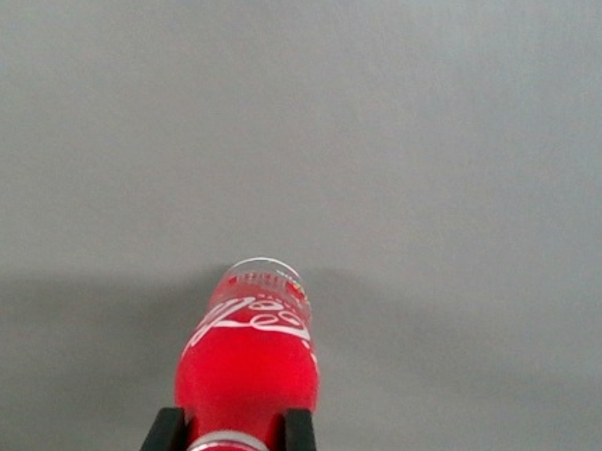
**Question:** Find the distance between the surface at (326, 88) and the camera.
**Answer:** 335 mm

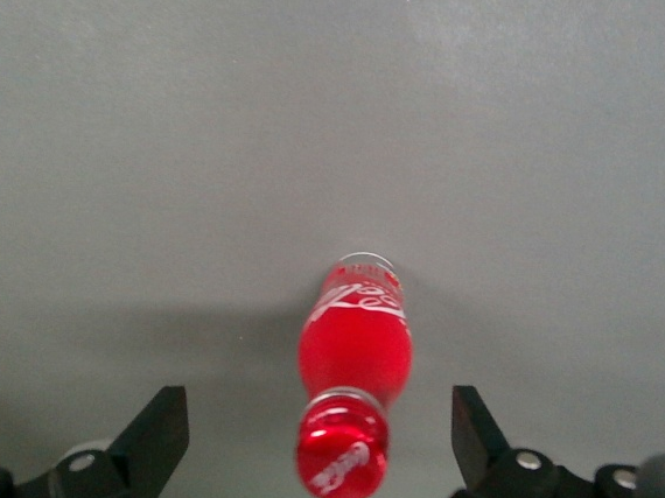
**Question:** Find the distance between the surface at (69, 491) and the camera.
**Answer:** 88 mm

